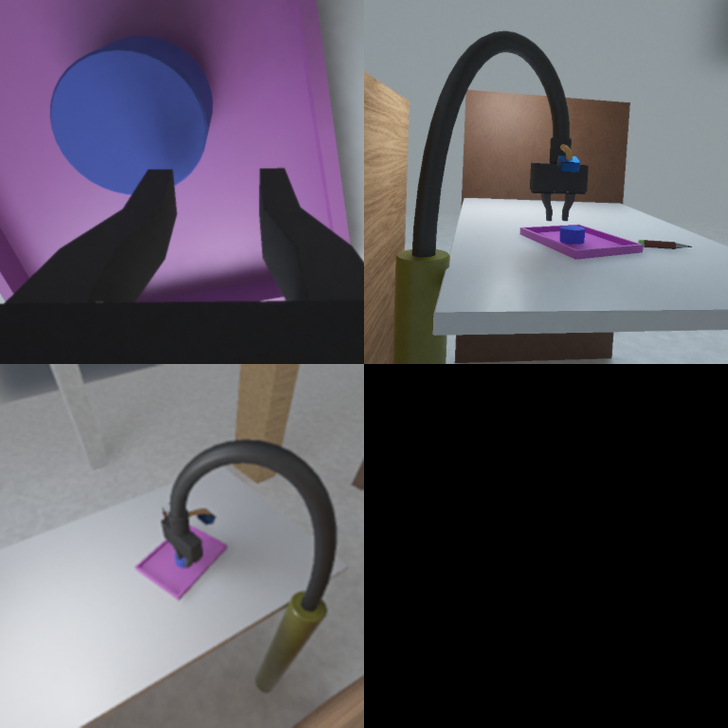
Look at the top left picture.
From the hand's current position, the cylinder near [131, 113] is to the left.
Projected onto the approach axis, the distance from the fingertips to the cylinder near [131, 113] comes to 1.3 cm.
